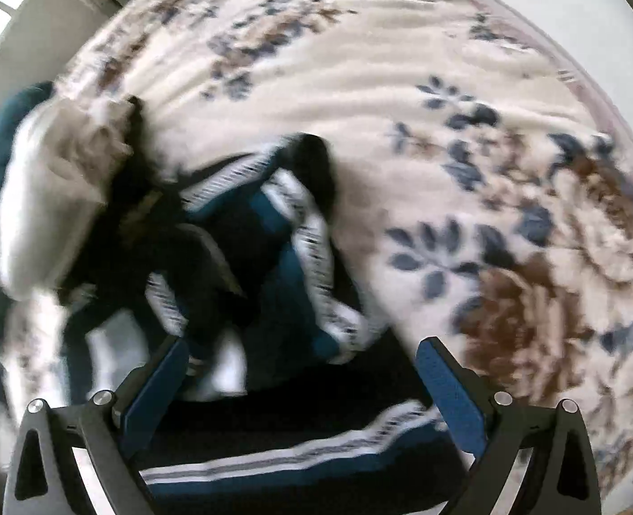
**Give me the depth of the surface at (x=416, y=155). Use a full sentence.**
From the viewpoint of this photo, the surface at (x=416, y=155) is 23.8 centimeters away.

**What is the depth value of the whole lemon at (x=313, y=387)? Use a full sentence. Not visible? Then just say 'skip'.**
skip

